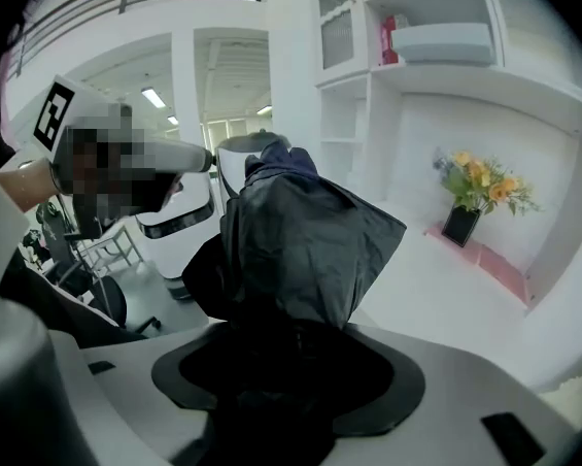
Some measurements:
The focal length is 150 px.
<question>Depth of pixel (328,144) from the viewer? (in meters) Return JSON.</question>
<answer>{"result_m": 0.724}</answer>
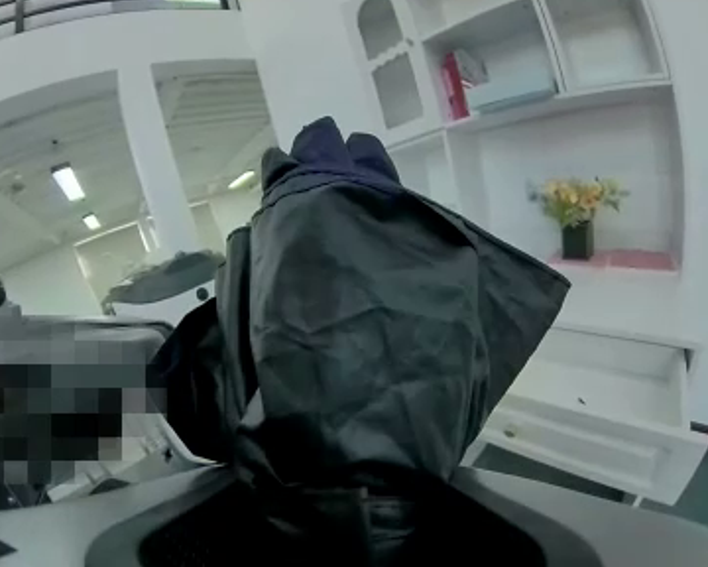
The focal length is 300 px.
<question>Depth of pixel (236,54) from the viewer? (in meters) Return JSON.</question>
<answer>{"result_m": 1.803}</answer>
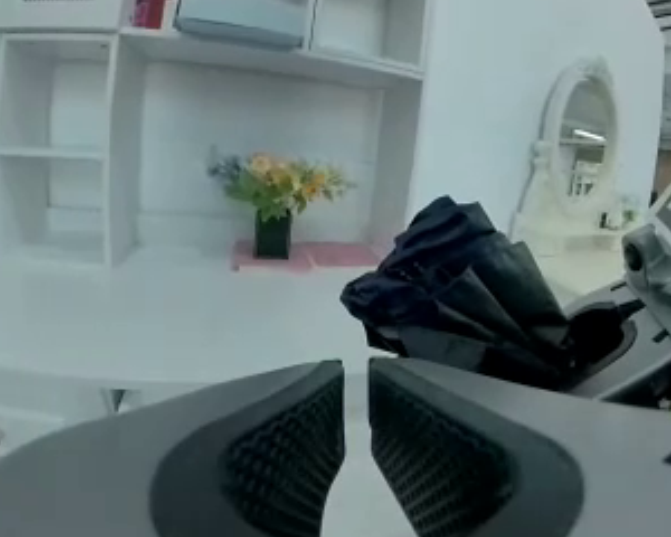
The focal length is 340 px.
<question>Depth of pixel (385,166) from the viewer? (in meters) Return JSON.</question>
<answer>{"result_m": 0.923}</answer>
